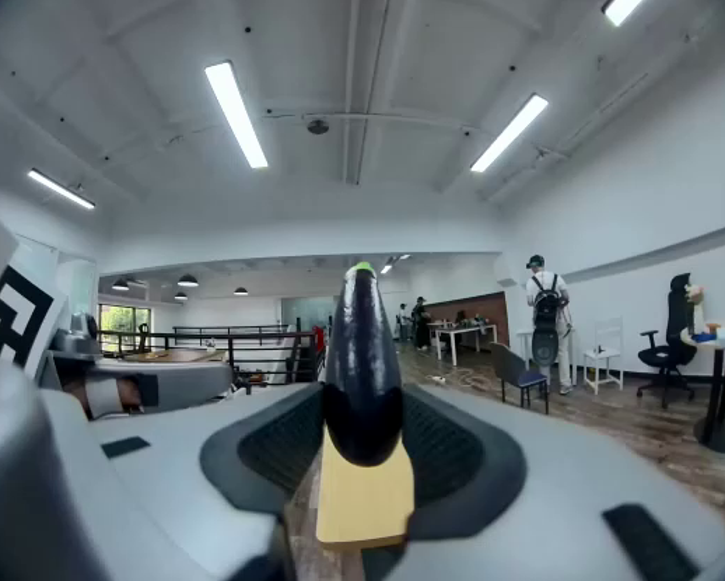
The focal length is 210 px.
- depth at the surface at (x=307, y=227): 131.3 in
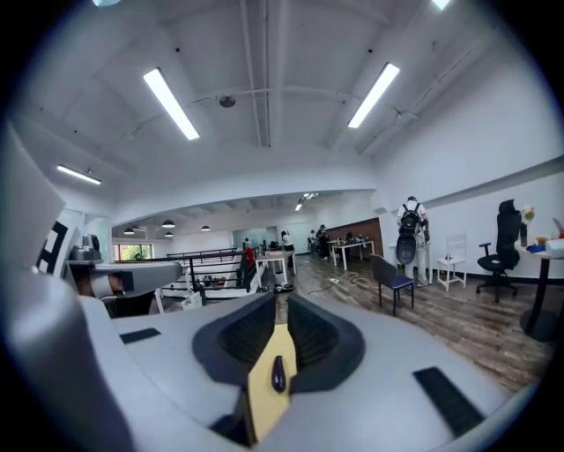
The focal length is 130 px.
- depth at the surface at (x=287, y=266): 207.5 in
